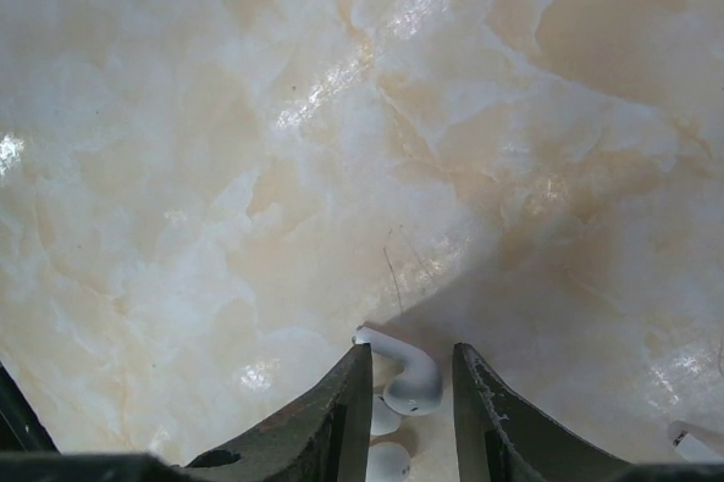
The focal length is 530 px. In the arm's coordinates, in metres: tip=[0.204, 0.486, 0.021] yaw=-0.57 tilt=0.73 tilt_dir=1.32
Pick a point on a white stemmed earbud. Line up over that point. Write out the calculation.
White stemmed earbud: pixel (386, 420)
Going straight down, the gripper lands at: (419, 347)
Offset right in the image ≈ -0.008 m
Offset up in the image ≈ -0.022 m
Image right, in the arm's axes = (cos(yaw), sin(yaw)) = (cos(-0.57), sin(-0.57)) = (0.842, -0.540)
Image up, in the arm's axes = (-sin(yaw), cos(yaw)) = (0.540, 0.842)
Move = offset right × image right + offset up × image up = -0.008 × (0.842, -0.540) + (-0.022) × (0.540, 0.842) = (-0.019, -0.014) m
Goal = tip + move = (0.204, 0.486) + (-0.019, -0.014) = (0.185, 0.472) m
Distance to move = √((-0.019)² + (-0.014)²) = 0.024 m
Lined up already (within 0.02 m)? 0.024 ≥ 0.02, so no
